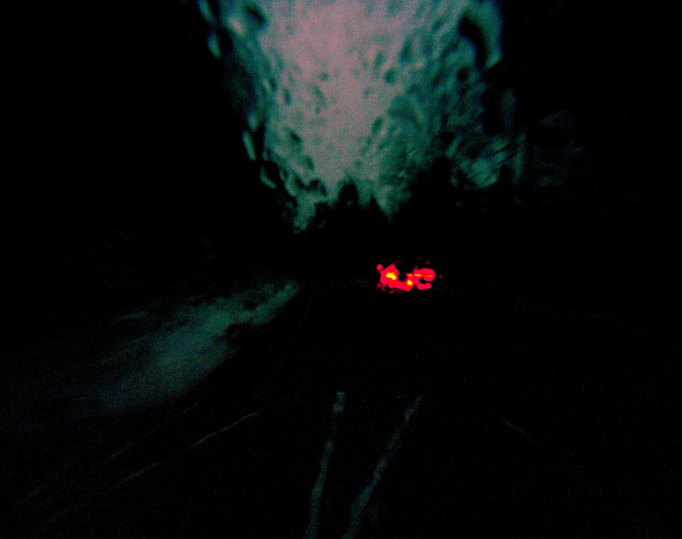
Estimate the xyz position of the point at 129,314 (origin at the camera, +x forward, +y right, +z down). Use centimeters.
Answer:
(453, -403, 80)

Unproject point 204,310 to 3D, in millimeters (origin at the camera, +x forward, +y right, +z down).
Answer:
(6631, -3820, 1063)

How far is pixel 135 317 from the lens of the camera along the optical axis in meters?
4.69

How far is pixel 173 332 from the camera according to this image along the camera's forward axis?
5.04m

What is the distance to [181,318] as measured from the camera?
18.4 feet

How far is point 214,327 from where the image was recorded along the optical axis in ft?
20.2

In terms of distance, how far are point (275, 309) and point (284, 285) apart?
11.7 metres

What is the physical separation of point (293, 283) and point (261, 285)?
13.9 meters

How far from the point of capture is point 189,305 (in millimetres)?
6410

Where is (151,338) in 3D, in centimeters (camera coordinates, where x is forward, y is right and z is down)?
(450, -359, 124)

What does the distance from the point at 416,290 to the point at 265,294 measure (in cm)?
825

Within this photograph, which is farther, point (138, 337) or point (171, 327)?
point (171, 327)

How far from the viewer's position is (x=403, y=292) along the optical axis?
26.4 ft

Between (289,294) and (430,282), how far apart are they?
34.2 ft

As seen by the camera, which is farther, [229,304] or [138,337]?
[229,304]

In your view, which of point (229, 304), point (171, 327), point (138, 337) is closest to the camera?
point (138, 337)

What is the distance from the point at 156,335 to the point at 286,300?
809 cm

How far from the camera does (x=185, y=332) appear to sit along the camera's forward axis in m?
5.34

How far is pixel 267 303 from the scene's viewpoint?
11.4 metres

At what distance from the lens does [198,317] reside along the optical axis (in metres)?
6.10

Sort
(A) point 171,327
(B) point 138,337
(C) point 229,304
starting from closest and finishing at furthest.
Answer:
1. (B) point 138,337
2. (A) point 171,327
3. (C) point 229,304

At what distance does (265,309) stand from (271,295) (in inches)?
150
